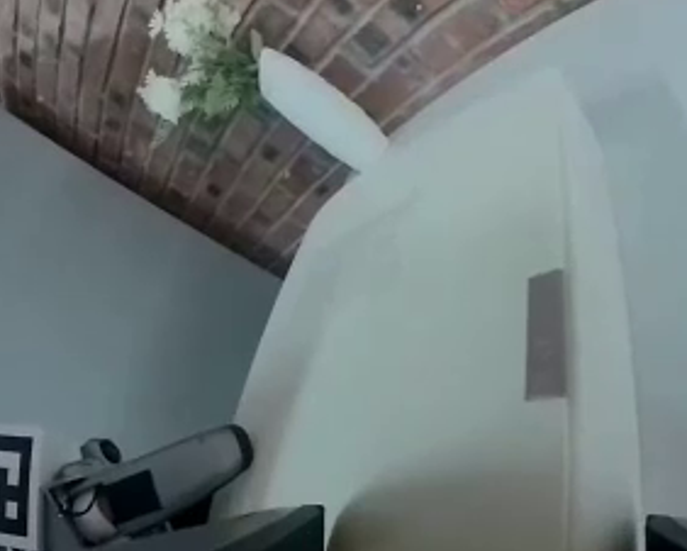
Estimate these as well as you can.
| distance from camera to the spot at pixel (376, 69) | 19.2 in |
| more distant: the spot at pixel (176, 508) or the spot at pixel (327, 101) | the spot at pixel (327, 101) |
| 3D distance between the spot at pixel (420, 118) and the spot at pixel (327, 101) | 4.8 in |
| far object the spot at pixel (676, 393) vs the spot at pixel (320, 62) | the spot at pixel (320, 62) |
| distance camera to the spot at pixel (388, 49) | 18.1 in |
| depth reading for the spot at pixel (420, 118) | 19.4 in |
